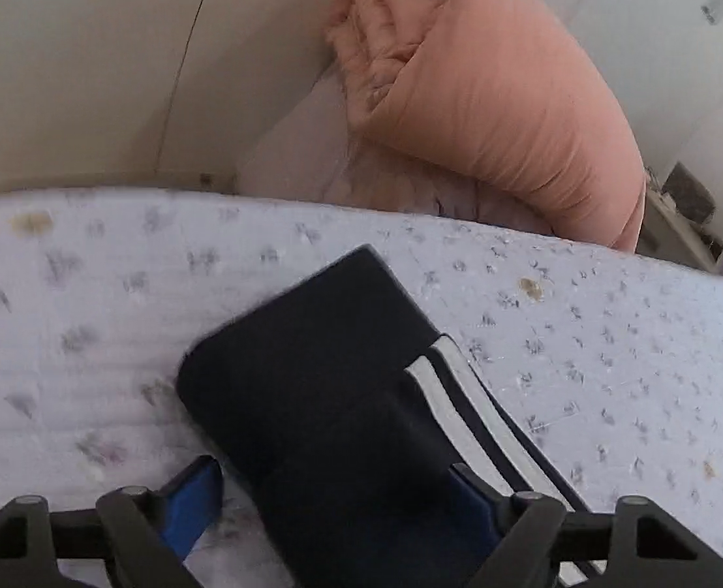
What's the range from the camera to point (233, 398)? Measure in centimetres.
15.3 cm
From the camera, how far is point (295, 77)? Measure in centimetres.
88.1 cm
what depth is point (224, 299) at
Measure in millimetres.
203 mm
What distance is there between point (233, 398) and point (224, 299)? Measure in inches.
2.4 in
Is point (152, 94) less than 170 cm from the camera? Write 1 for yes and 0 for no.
1
